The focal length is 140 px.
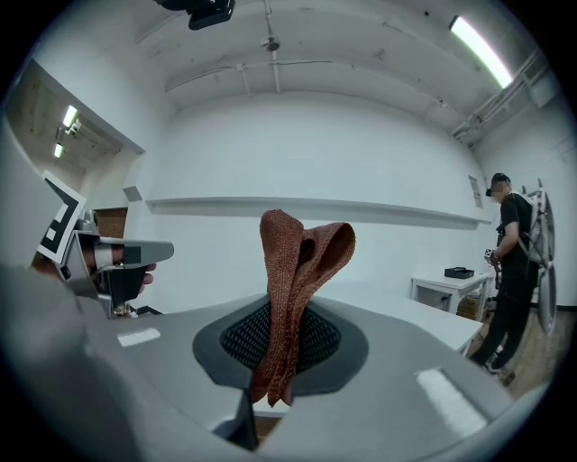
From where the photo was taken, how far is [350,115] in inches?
49.88

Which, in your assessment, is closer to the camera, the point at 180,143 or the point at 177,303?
the point at 177,303

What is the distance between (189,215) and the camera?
49.42 inches

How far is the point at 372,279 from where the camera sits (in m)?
1.103

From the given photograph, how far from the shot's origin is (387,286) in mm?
1085

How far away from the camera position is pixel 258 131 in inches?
49.57

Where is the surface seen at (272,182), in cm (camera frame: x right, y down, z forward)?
(-12.8, -38.9, 115.4)

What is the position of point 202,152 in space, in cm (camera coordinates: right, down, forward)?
(-94.4, -83.5, 125.7)

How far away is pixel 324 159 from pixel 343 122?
2.037 feet

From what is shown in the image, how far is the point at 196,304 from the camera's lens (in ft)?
3.645

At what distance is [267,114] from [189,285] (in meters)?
2.049

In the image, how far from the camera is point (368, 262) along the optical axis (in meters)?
1.131

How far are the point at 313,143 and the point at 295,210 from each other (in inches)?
27.47

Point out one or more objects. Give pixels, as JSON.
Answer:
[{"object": "folded rust-brown cloth", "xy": [293, 271]}, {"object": "person", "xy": [514, 262]}]

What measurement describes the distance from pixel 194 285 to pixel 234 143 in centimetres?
152.1

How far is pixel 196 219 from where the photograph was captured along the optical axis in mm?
1245
